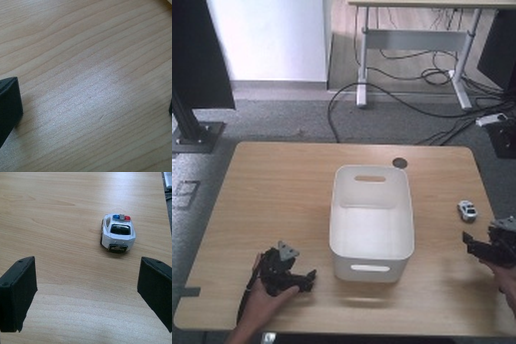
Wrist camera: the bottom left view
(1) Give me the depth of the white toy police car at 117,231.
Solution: Depth: 7.5 inches.
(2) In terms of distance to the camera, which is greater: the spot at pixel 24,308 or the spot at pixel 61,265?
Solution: It's the spot at pixel 61,265.
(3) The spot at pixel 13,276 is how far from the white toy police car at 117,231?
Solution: Just about 5.7 inches.
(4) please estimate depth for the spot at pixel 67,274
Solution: The camera is 7.3 inches from the spot at pixel 67,274.
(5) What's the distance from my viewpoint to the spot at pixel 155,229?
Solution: It's about 9.4 inches away.
